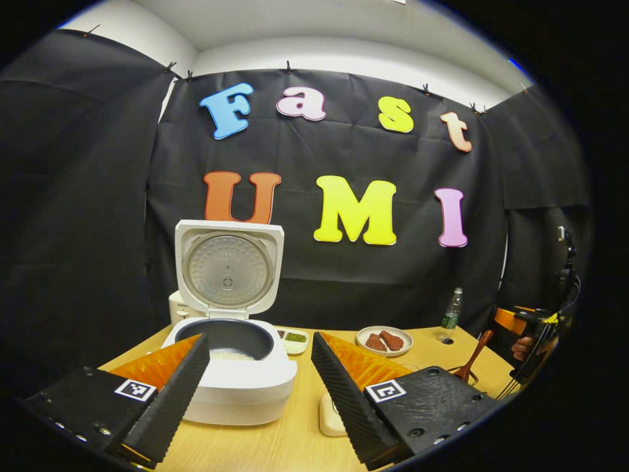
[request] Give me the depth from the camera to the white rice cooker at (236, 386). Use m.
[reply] 0.212 m.
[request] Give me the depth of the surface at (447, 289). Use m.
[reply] 0.897 m.
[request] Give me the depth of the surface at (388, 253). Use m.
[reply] 0.891 m.
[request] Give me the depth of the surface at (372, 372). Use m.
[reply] 0.089 m.
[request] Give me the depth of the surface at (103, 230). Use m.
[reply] 0.553 m.
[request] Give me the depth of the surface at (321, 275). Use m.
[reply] 0.873 m.
